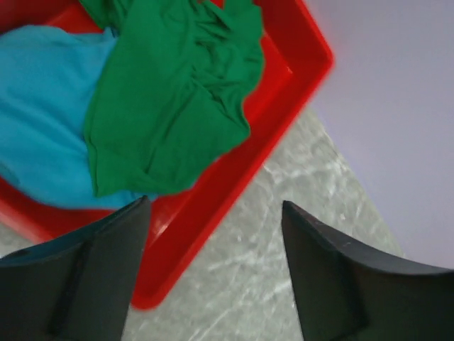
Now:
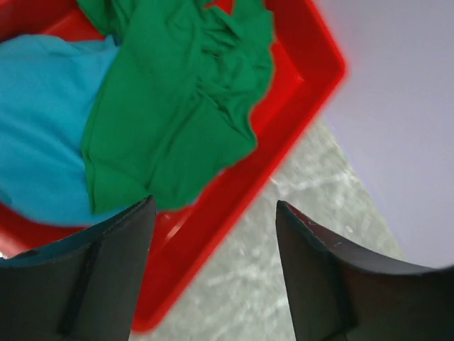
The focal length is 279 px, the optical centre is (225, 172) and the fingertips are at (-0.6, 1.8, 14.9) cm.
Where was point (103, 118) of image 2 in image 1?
[104, 105]
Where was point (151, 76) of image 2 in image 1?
[148, 65]
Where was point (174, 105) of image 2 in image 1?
[170, 93]
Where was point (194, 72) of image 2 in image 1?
[189, 62]
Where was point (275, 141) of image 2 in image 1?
[267, 128]
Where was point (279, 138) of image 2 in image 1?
[270, 126]
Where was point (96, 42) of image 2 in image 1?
[95, 34]
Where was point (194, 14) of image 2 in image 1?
[187, 7]
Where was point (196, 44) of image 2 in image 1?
[190, 35]
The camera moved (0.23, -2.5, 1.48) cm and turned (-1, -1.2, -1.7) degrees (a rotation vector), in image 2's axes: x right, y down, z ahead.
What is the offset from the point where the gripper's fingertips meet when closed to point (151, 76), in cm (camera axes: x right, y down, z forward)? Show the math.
Match in image 1: (148, 65)
Lens distortion: small
With the camera's turn undone = (148, 65) rotated by (1, 1.2, 1.7) degrees = (157, 58)
Disparity in y = 58 − 76 = -18 px
Pixels from centre = 58 − 172 = -114 px
Depth = (focal length × move down − pixels from centre × move ahead) / disparity = (279 × (-2.5) − (-114) × 1.48) / (-18) = (-697.5 − (-168.72)) / (-18) = -528.78 / (-18) = 29.4 cm
Right of the camera = (x − centre x) × depth / focal length = (151 − 225) × 29.4 / 279 = -7.8 cm
Down from the camera = (y − centre y) × depth / focal length = (76 − 172) × 29.4 / 279 = -10.1 cm
Offset = (right, down, depth) − fingertips = (-7.8, -10.1, 29.4) − (-0.6, 1.8, 14.9) = (-7.2, -11.9, 14.5) cm
If I closed now, would that point be between the fingertips? no
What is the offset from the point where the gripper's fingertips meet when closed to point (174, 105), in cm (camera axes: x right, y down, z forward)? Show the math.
Match in image 1: (170, 93)
Lens distortion: small
With the camera's turn undone = (170, 93) rotated by (1, 1.2, 1.7) degrees = (178, 87)
Disparity in y = 87 − 105 = -18 px
Pixels from centre = 87 − 172 = -85 px
Depth = (focal length × move down − pixels from centre × move ahead) / disparity = (279 × (-2.5) − (-85) × 1.48) / (-18) = (-697.5 − (-125.8)) / (-18) = -571.7 / (-18) = 31.8 cm
Right of the camera = (x − centre x) × depth / focal length = (174 − 225) × 31.8 / 279 = -5.8 cm
Down from the camera = (y − centre y) × depth / focal length = (105 − 172) × 31.8 / 279 = -7.6 cm
Offset = (right, down, depth) − fingertips = (-5.8, -7.6, 31.8) − (-0.6, 1.8, 14.9) = (-5.2, -9.4, 16.9) cm
If I closed now, would that point be between the fingertips? no
